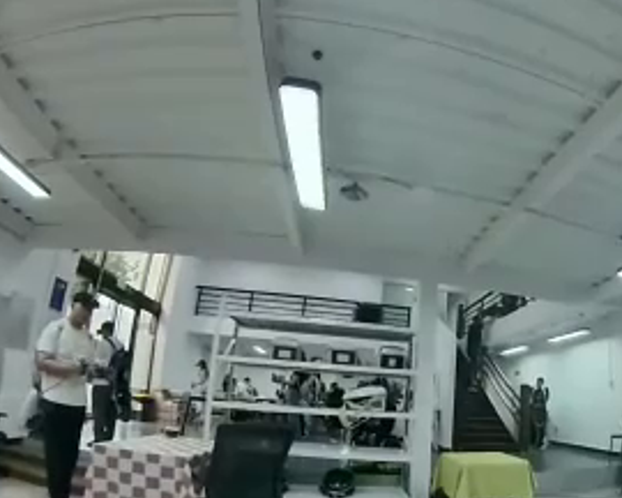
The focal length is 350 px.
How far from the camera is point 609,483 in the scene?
2660 mm

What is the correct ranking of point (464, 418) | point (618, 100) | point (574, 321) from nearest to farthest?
point (618, 100), point (574, 321), point (464, 418)

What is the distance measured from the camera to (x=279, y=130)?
2392mm

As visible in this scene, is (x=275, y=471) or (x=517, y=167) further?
(x=517, y=167)

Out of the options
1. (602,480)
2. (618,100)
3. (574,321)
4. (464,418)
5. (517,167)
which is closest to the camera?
(618,100)

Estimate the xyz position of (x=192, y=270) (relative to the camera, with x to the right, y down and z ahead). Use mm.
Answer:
(-2249, 352, 7086)

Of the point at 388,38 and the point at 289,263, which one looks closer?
the point at 388,38

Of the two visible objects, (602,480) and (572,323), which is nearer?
(602,480)

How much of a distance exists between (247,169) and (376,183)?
1.08 meters

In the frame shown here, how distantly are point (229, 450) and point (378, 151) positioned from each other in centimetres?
220.9

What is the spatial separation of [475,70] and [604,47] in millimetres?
705

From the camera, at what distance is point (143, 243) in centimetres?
450.7

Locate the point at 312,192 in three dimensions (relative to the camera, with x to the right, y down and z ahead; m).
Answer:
(0.002, -0.400, 2.651)

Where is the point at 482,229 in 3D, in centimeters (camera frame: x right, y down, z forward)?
(166.6, -26.7, 327.4)

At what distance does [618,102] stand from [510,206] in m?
1.40

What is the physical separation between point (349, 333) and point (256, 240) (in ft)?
5.30

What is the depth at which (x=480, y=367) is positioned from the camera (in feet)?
17.42

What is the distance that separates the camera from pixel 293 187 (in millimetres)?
3098

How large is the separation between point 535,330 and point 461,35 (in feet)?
16.12

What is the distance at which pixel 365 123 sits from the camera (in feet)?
8.07

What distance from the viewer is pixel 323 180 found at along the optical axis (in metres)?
2.51

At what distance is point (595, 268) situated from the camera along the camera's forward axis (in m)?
3.34

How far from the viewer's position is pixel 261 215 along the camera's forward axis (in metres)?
3.95
